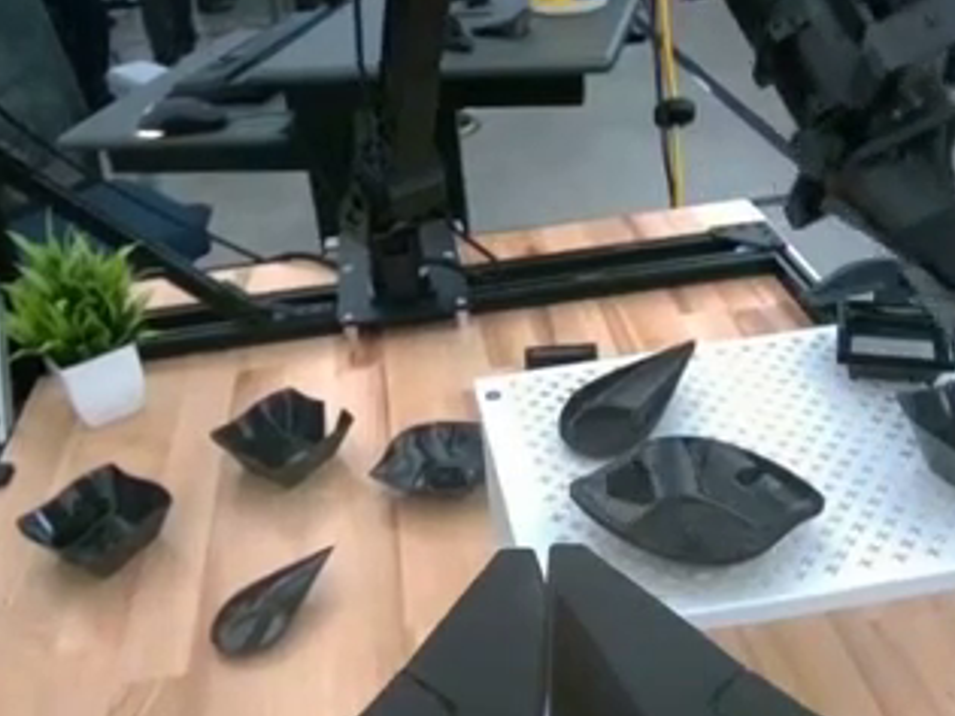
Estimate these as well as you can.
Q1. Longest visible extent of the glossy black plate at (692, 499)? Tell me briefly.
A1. About 9.4cm, I think.

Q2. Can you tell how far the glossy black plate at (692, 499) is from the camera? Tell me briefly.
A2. About 44.3cm from the camera.

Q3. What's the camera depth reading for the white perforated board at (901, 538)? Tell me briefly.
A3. I'd say 45.0cm.

